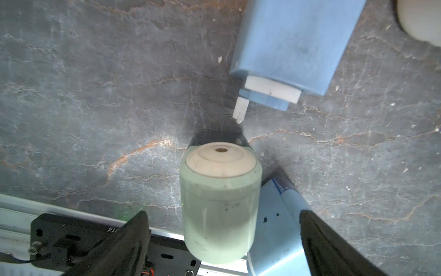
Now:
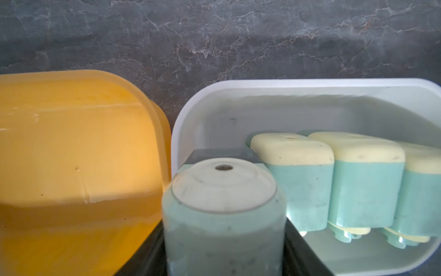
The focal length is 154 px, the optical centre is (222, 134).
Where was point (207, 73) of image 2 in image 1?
out of view
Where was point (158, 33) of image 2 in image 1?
out of view
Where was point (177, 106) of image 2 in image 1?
out of view
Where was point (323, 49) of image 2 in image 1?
out of view
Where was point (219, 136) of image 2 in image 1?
out of view
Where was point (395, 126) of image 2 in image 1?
out of view
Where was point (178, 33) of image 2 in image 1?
out of view
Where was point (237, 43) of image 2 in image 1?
out of view
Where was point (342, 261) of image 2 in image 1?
out of view
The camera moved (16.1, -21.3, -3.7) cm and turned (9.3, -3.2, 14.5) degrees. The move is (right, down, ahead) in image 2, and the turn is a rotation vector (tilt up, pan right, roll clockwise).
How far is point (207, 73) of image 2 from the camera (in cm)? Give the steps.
Match in image 1: out of view, so can't triangulate
Depth: about 17.7 cm
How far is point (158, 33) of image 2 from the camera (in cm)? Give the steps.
Match in image 1: out of view, so can't triangulate
Depth: about 17.0 cm
